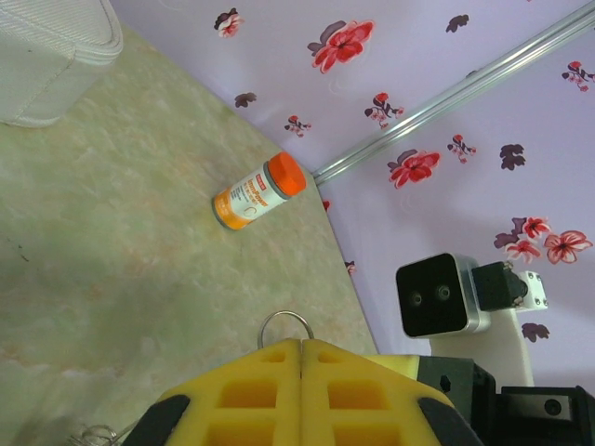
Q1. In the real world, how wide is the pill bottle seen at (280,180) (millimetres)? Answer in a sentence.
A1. Width-wise, the pill bottle seen at (280,180) comes in at 48 mm.

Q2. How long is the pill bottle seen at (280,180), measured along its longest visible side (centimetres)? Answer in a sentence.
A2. Based on the photo, the length of the pill bottle seen at (280,180) is estimated at 11.7 cm.

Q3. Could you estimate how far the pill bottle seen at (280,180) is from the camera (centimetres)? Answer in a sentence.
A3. The depth of the pill bottle seen at (280,180) is 41.3 cm.

